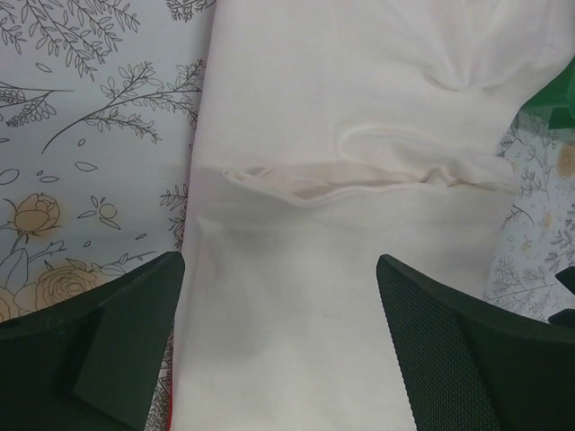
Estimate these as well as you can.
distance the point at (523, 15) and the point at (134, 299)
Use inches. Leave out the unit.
12.7
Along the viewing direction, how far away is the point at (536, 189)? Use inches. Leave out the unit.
13.5
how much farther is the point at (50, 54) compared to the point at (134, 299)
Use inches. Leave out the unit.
1.9
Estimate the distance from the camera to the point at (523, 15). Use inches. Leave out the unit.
10.1
